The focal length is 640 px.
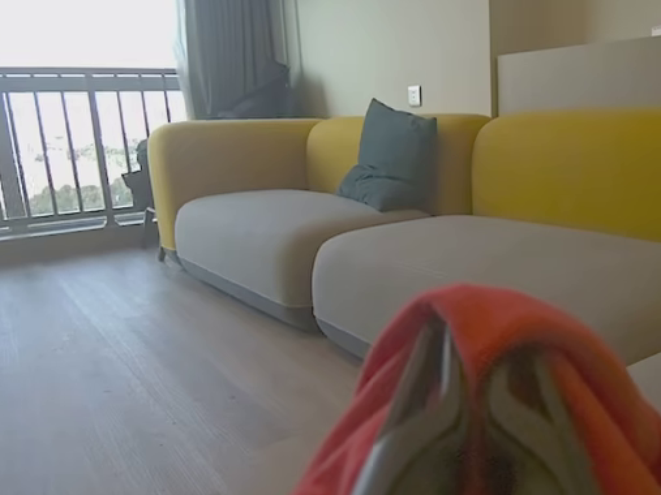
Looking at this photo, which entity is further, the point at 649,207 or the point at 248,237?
the point at 248,237

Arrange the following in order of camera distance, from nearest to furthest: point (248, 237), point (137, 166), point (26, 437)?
point (26, 437) < point (248, 237) < point (137, 166)

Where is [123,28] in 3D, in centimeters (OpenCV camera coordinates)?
(-102.7, -112.4, 360.6)

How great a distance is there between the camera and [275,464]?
1313 mm

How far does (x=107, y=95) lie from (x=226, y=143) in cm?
107.0

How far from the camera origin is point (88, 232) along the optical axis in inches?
137.80

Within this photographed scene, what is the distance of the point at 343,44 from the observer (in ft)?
10.449

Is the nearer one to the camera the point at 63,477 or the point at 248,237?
the point at 63,477

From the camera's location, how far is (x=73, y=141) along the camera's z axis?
3.565 m

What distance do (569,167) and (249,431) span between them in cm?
101.9

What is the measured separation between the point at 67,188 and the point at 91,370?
1.873 meters

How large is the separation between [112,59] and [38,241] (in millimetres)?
984

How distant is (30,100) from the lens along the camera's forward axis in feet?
11.340

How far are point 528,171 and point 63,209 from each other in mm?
2586

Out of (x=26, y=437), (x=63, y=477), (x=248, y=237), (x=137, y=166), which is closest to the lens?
(x=63, y=477)

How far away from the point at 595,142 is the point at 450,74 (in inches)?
41.79

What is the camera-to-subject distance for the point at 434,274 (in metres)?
1.299

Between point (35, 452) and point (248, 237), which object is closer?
point (35, 452)

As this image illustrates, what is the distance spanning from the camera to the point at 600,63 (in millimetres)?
1811

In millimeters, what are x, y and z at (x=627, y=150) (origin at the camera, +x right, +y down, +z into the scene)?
(717, -241, 1456)

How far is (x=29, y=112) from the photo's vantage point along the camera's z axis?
3463mm

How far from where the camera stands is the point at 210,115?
3712mm

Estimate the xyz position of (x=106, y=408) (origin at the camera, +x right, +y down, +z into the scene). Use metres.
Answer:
(-0.513, 0.381, 1.673)
